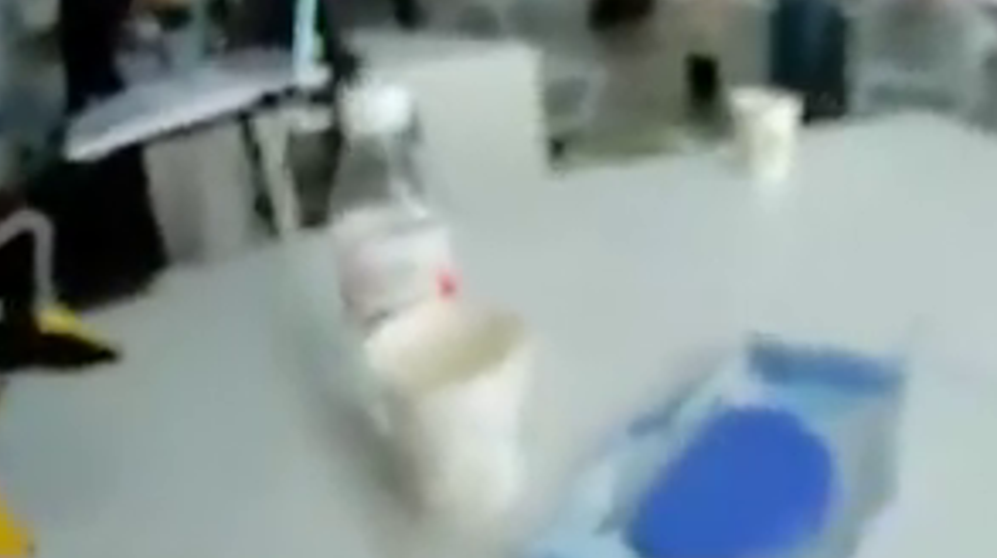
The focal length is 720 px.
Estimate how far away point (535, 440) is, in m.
0.359
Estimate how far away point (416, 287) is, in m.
0.328
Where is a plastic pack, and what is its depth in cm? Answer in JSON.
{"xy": [709, 529], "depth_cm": 27.7}
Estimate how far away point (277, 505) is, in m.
0.322
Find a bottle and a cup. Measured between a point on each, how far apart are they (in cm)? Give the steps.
Bottle: at (386, 229), depth ≈ 31.5 cm
Cup: at (447, 358), depth ≈ 33.1 cm
Difference across the image ≈ 6.4 cm
Depth difference = 33.1 − 31.5 = 1.6 cm
Distance = √(difference across the image² + depth difference²) = √(6.4² + 1.6²) = 6.6 cm
